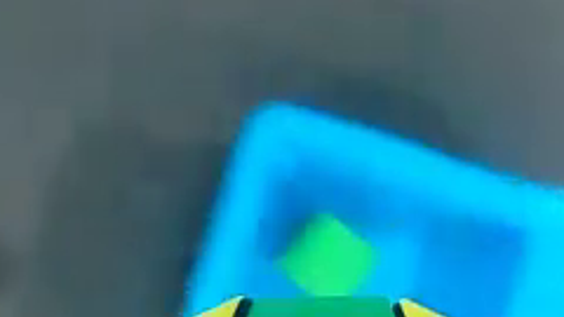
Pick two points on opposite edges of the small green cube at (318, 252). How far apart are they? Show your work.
Physical size ~ 3.2 cm
Opposite edges: (296, 235), (359, 285)
Size in the image = sqrt((359 - 296)**2 + (285 - 235)**2) = 80 px
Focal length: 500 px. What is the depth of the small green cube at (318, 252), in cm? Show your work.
Depth = focal length * physical size / size in the image = 500 * 3.2 / 80 = 20.0 cm
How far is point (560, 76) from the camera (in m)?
0.26
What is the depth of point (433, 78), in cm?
24.4
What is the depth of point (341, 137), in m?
0.15
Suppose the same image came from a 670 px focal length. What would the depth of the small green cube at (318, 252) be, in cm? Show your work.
Depth = focal length * physical size / size in the image = 670 * 3.2 / 80 = 26.8 cm
